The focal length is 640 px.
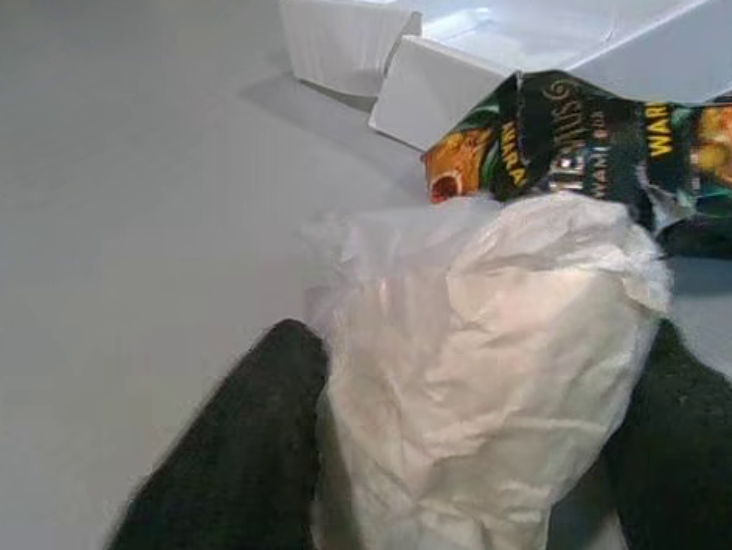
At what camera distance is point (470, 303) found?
0.077m

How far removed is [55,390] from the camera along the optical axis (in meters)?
0.145

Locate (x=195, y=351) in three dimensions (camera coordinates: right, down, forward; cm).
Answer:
(-3.9, 1.8, 14.4)

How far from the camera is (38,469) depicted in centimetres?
12.6

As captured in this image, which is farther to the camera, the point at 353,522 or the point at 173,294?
the point at 173,294

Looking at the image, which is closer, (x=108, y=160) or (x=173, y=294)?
(x=173, y=294)

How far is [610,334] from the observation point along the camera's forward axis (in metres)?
0.072

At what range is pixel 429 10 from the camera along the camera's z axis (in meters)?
0.284

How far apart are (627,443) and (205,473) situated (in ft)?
0.172

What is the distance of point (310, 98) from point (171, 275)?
119 mm

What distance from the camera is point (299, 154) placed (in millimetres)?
221

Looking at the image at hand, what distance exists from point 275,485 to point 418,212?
0.049m

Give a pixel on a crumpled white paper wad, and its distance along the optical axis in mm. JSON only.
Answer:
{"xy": [482, 319], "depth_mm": 75}

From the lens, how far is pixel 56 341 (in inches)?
6.31

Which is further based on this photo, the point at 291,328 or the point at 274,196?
the point at 274,196

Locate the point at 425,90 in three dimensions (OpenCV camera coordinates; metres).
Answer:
(0.018, -0.056, 0.194)

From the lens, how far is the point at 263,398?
78 millimetres
